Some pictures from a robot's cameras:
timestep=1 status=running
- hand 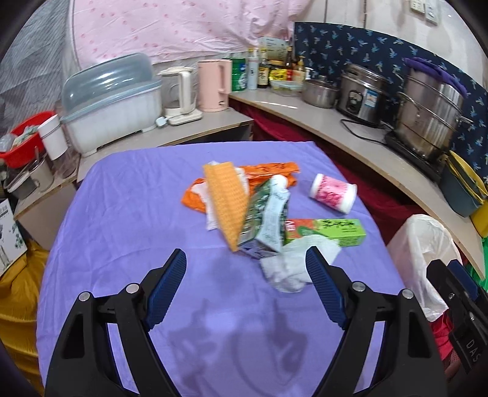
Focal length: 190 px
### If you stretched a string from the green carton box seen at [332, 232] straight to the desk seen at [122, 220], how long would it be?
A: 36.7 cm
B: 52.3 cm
A

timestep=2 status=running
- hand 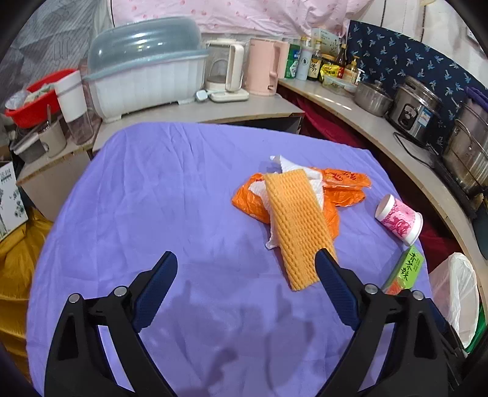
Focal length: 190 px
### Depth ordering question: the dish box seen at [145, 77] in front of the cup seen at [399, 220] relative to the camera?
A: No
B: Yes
A

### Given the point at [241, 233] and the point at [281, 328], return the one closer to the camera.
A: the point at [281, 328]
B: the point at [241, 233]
A

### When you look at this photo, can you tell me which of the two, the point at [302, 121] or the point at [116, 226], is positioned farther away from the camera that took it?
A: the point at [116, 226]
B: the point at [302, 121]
B

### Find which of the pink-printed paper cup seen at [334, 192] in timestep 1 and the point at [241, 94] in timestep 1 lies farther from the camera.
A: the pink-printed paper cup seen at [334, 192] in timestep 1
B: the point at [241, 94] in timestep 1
B

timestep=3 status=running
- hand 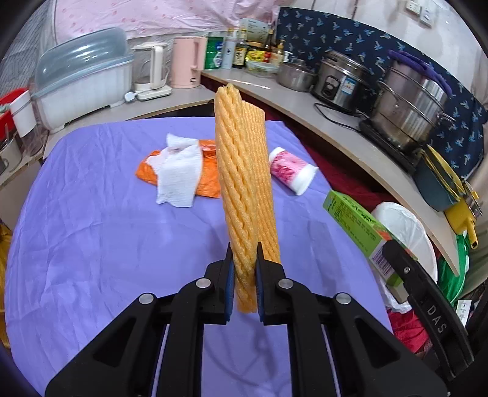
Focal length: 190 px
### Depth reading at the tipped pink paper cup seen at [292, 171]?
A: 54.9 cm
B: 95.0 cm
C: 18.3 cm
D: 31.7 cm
D

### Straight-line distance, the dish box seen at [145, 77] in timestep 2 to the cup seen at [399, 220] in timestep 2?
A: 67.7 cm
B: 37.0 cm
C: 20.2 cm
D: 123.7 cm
A

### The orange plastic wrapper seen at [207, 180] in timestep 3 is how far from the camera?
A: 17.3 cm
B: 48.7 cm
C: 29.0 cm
C

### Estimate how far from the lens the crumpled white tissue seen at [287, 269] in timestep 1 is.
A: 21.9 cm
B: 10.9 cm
A

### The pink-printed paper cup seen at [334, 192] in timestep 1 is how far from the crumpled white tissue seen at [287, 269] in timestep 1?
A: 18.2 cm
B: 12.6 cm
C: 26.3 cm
A

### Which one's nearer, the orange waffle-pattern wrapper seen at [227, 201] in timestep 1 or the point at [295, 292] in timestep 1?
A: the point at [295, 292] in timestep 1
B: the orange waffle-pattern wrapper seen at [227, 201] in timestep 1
A

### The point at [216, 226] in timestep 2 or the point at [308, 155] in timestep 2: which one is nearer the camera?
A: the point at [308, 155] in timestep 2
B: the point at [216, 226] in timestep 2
B

